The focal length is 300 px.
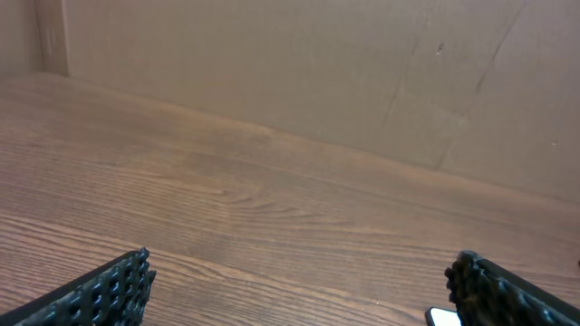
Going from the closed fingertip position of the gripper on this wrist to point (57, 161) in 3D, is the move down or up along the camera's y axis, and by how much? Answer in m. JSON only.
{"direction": "up", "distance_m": 0.037}

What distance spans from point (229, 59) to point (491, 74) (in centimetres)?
49.5

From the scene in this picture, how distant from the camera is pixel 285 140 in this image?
582mm

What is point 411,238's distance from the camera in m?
0.405

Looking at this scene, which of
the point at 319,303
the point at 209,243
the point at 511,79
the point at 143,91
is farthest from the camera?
the point at 143,91

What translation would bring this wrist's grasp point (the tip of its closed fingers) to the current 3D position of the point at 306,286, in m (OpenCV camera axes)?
(0.017, 0.091, 0.204)

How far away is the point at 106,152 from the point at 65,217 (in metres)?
0.138

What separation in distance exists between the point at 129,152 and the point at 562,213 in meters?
0.802

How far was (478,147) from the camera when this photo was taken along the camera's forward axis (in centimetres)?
60.5

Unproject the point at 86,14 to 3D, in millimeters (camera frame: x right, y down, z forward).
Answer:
(-390, -286, 556)

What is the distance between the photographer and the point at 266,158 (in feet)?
1.660

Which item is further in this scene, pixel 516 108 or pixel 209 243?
pixel 516 108

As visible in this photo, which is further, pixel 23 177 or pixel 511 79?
pixel 511 79

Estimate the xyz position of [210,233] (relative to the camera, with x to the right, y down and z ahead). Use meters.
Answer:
(-0.090, 0.078, 0.332)

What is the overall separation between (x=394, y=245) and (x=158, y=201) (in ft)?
1.001

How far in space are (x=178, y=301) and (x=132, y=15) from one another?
0.535m

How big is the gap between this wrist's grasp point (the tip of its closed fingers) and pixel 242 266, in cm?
22.5

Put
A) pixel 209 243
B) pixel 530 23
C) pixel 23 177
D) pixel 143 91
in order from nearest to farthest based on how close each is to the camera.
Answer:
pixel 209 243, pixel 23 177, pixel 530 23, pixel 143 91

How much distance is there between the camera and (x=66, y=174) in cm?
36.2

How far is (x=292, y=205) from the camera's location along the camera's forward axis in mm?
410

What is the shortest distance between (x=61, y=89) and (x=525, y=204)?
0.937 meters

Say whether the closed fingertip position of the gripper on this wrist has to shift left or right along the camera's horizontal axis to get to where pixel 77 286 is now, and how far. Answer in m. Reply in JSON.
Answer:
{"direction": "left", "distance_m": 0.047}

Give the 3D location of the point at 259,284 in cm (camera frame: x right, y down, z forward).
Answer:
(-3.1, 11.9, 28.9)

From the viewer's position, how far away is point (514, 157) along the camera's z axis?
60.8 cm

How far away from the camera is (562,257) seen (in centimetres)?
44.5

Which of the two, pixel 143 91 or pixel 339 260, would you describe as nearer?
pixel 339 260

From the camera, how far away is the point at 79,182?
35.6 centimetres
